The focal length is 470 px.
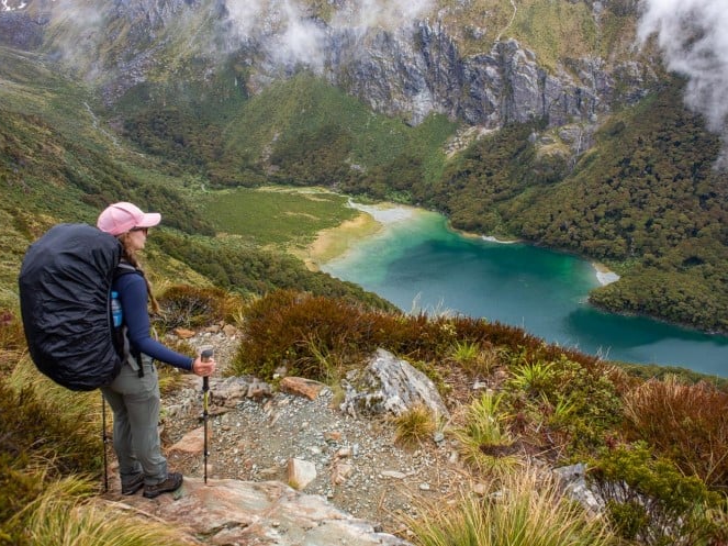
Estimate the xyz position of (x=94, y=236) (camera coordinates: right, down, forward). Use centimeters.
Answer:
(-173, -23, 301)

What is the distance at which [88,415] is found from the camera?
4.70 metres

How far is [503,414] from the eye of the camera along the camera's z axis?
5280mm

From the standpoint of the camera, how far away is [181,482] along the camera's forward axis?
12.4 ft

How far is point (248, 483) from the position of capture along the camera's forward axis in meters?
4.10

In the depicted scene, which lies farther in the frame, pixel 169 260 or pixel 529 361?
pixel 169 260

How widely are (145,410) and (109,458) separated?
4.23 ft

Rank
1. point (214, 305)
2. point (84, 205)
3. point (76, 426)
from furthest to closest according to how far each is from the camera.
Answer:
1. point (84, 205)
2. point (214, 305)
3. point (76, 426)

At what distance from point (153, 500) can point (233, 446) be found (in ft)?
5.22

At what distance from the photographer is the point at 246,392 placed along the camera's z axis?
20.1ft

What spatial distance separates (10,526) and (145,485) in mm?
1456

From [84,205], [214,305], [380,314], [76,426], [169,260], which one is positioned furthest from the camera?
[84,205]

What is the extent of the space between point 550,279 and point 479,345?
258 ft

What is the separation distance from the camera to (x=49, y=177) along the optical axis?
63.5m

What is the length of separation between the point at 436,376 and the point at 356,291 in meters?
50.7

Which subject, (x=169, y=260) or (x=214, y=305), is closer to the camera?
(x=214, y=305)

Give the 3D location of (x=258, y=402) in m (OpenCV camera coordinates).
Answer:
(-1.35, 1.67, 6.00)

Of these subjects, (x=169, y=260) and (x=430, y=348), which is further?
(x=169, y=260)

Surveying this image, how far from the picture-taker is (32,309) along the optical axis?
2826 mm

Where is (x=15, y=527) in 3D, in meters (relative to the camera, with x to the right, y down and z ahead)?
(-1.76, 1.29, 2.37)

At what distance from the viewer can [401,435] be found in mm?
5038

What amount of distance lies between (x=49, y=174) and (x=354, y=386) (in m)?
74.8

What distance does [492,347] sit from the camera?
6.89 m
